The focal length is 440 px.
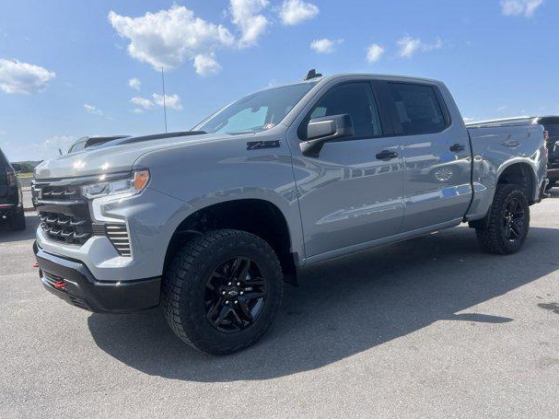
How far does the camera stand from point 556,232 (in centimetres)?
637

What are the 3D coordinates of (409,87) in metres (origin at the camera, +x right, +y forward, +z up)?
(1.27, 4.31, 1.19)

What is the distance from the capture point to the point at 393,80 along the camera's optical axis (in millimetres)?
4141

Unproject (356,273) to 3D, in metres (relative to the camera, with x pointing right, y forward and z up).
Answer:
(0.83, 4.71, -0.69)

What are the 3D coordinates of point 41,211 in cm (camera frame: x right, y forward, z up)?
(-172, 316, -1)

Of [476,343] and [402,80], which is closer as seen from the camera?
[476,343]

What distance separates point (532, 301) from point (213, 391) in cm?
277

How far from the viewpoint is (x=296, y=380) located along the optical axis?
259 cm

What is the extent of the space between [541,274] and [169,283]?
370 cm

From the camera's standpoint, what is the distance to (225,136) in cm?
308

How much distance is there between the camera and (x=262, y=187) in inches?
117

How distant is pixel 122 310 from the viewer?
262cm

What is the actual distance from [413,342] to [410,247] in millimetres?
2986

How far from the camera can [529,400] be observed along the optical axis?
2309mm

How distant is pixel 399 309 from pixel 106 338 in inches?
91.1

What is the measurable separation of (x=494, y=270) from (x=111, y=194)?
3.87 metres

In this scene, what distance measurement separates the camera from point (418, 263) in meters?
5.00

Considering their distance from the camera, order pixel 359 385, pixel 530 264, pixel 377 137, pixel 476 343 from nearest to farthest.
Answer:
pixel 359 385
pixel 476 343
pixel 377 137
pixel 530 264

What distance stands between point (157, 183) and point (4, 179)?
651cm

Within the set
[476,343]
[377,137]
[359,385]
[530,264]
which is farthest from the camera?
[530,264]

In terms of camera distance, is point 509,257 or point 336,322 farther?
point 509,257

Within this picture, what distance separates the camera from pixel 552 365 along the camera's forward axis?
105 inches

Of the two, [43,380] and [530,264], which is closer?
[43,380]
